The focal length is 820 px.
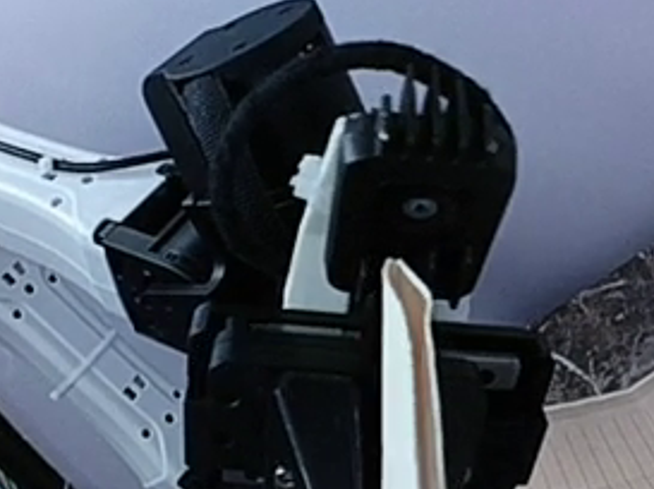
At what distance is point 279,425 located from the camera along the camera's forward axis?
0.663 feet

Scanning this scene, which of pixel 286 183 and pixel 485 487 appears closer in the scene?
pixel 485 487

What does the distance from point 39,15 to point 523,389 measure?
0.539 m

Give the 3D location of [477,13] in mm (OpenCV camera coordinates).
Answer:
(122, -190, 649)

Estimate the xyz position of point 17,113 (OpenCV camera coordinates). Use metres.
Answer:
(-0.260, -0.106, 0.650)

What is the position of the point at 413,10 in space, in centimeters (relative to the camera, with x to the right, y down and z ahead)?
(6.8, -18.9, 64.5)

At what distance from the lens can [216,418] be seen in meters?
0.234

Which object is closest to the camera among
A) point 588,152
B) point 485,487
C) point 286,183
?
point 485,487

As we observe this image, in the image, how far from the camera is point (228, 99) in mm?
255

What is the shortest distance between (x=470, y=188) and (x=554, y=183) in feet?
1.857

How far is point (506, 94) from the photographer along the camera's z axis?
67.4 cm

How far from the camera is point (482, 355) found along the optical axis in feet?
0.736

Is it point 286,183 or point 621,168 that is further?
point 621,168

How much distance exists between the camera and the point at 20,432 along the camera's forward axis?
0.759m

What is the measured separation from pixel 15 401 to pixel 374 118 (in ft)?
2.241

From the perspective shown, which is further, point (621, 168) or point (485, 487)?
point (621, 168)

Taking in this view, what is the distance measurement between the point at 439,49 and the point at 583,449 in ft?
1.111

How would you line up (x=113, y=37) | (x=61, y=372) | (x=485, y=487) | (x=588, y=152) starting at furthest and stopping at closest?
(x=588, y=152), (x=113, y=37), (x=61, y=372), (x=485, y=487)

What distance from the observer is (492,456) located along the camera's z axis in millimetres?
239

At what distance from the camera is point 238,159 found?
260mm

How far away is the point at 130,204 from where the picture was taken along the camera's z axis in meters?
0.359

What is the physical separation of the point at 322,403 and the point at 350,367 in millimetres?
13

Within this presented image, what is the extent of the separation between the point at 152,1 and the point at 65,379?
30.7 centimetres
